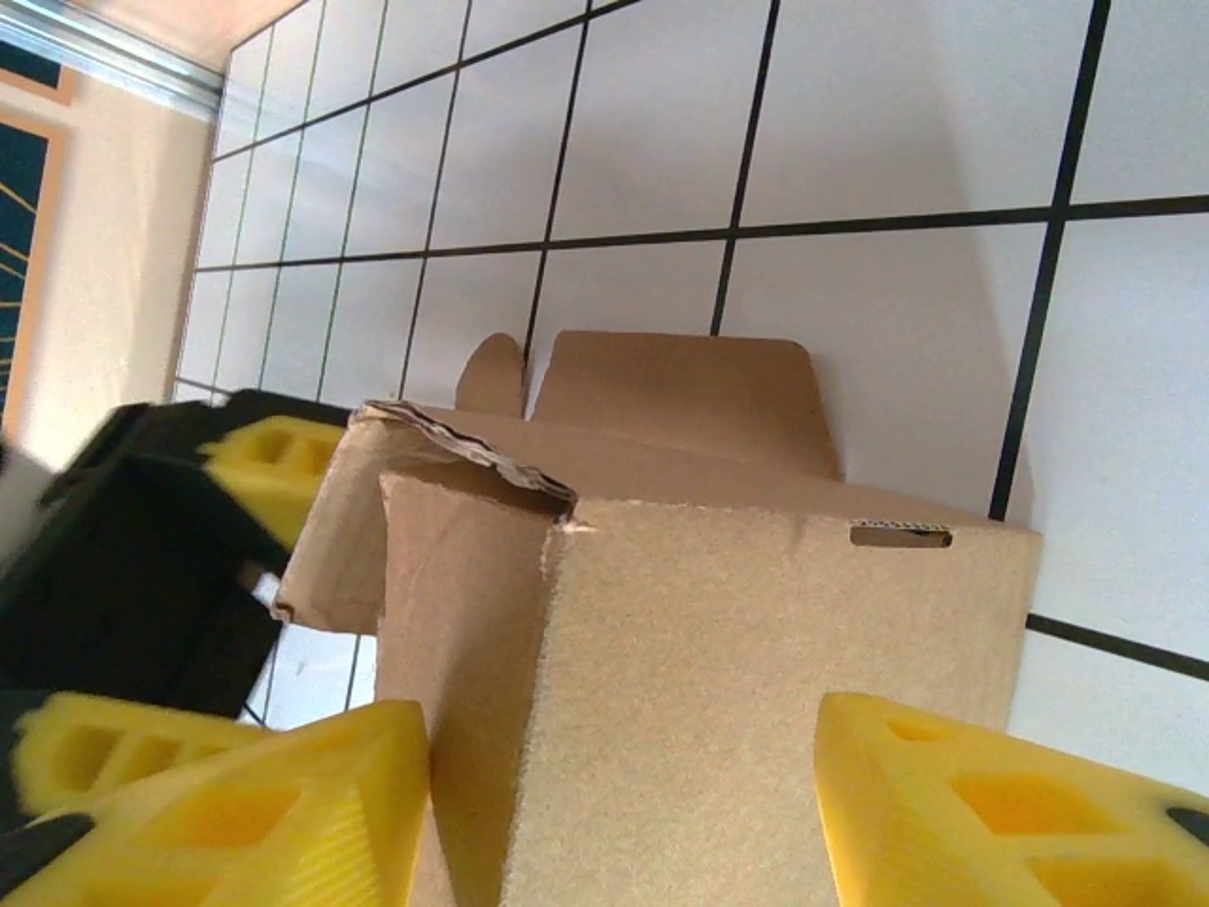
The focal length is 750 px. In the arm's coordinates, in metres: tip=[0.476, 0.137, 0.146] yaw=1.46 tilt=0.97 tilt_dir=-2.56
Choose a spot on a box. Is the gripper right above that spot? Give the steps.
Box: pixel (618, 590)
Going straight down, the gripper lands at: (620, 736)
Gap right in the picture ≈ 0.011 m
Gap up in the picture ≈ 0.017 m
Picture right, in the arm's axes = (cos(yaw), sin(yaw)) = (cos(1.46), sin(1.46)) = (0.111, 0.994)
Picture up, in the arm's axes = (-sin(yaw), cos(yaw)) = (-0.994, 0.111)
Move = gap right * picture right + gap up * picture up = 0.011 * (0.111, 0.994) + 0.017 * (-0.994, 0.111) = (-0.016, 0.013) m
New position = tip + move = (0.476, 0.137) + (-0.016, 0.013) = (0.460, 0.150) m
Distance to move = sqrt((-0.016)^2 + 0.013^2) = 0.021 m
Lined up (within 0.02 m)? 0.021 >= 0.02, so no
